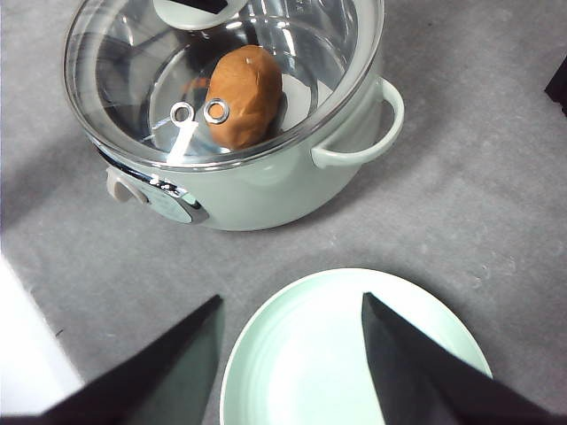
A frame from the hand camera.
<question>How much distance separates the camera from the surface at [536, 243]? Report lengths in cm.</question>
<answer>34.0 cm</answer>
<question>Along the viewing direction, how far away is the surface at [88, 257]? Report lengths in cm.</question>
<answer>39.4 cm</answer>
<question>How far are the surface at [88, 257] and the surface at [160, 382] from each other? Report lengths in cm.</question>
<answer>36.2 cm</answer>
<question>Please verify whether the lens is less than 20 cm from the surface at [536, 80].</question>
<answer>no</answer>
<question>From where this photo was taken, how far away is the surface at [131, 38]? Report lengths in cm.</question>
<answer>35.3 cm</answer>
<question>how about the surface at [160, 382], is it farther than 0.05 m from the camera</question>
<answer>yes</answer>
